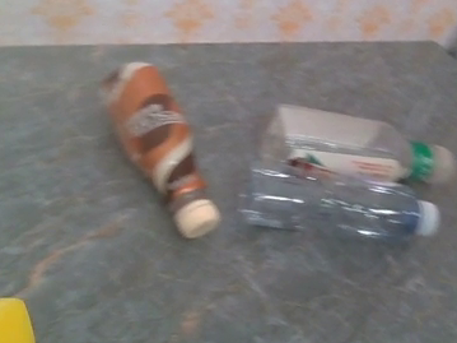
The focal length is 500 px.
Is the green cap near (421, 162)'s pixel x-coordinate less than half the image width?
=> No
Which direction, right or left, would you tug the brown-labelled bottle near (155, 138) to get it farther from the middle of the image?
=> Left
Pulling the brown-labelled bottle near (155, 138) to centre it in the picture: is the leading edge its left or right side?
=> Right
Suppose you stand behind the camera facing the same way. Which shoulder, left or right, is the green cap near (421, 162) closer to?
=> Right
